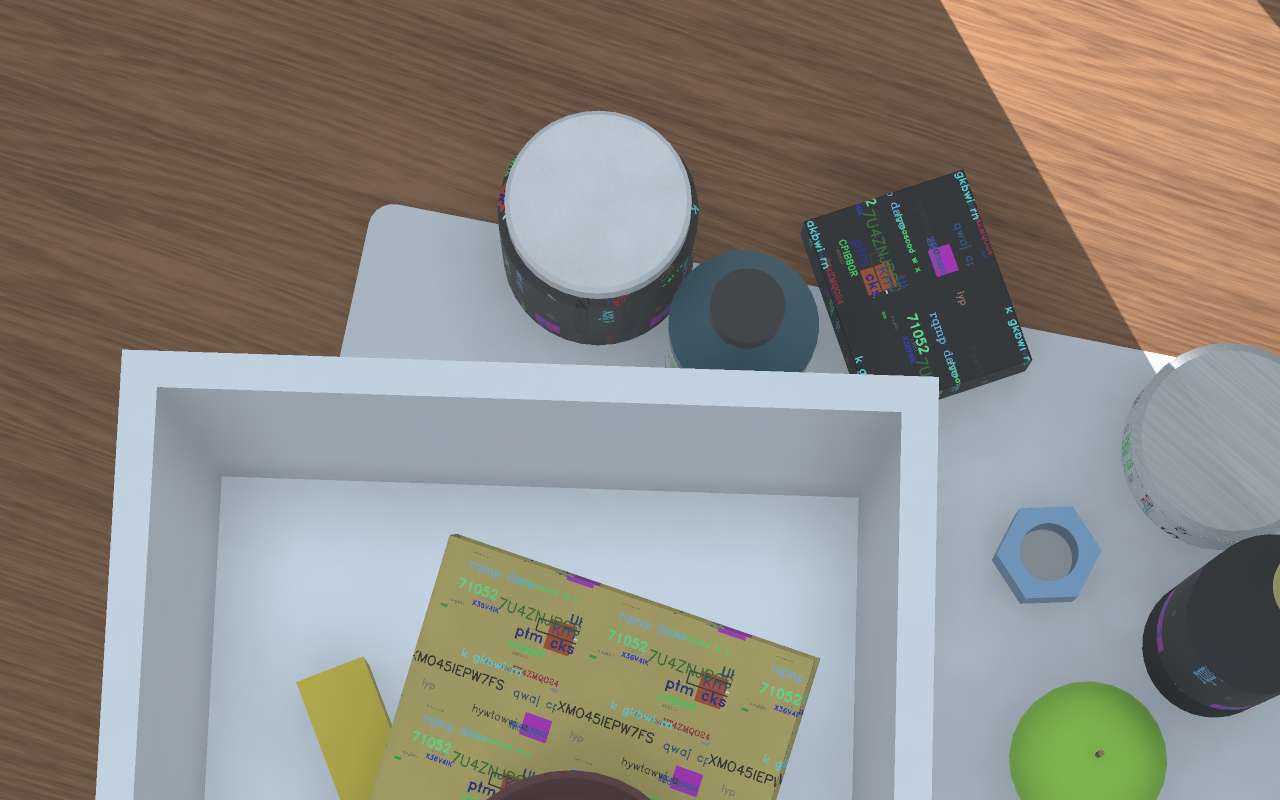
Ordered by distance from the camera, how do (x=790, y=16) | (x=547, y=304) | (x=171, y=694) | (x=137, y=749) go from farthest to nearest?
(x=790, y=16)
(x=547, y=304)
(x=171, y=694)
(x=137, y=749)

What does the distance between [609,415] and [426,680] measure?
0.165 m

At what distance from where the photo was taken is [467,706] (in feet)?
4.554

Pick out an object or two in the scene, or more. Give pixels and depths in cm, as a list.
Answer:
- nut [1067, 530]: 146.0 cm
- bottle [742, 316]: 136.5 cm

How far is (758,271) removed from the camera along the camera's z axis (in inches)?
53.86

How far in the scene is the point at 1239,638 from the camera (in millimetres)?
1311

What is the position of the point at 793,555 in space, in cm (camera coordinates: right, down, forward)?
(6.6, 6.6, 147.3)

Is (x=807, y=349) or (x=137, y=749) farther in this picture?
(x=807, y=349)

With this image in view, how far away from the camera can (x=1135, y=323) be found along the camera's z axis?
1.497 metres

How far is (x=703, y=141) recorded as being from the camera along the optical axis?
1.509 m

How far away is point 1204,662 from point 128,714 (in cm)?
42.1

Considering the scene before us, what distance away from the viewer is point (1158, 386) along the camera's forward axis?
1.455 m

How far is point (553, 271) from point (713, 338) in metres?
0.071

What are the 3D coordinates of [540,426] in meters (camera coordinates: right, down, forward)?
(-0.038, 0.010, 1.322)

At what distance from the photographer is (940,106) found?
151.3 cm

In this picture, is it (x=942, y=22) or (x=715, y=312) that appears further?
(x=942, y=22)

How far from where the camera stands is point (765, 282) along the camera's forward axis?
1.367 metres

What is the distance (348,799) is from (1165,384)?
15.10 inches
